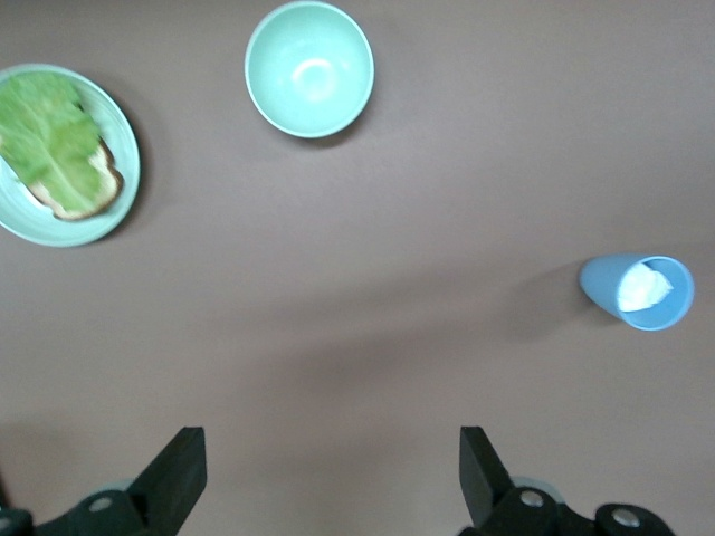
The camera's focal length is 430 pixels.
- distance camera to the spot at pixel (429, 98): 0.506m
- Euclidean the spot at pixel (179, 266)–the spot at pixel (256, 45): 0.272m
- distance from camera to the spot at pixel (256, 45): 0.459m
- depth at the spot at pixel (83, 179): 0.483m
- dist the spot at pixel (75, 265) to the spot at pixel (21, 487): 0.318m
- the spot at pixel (75, 265) camera distance: 0.533m
- sensor-to-spot at pixel (179, 266) distance: 0.534m
- 3D distance between the spot at pixel (429, 98) and the spot at pixel (589, 410): 0.450m
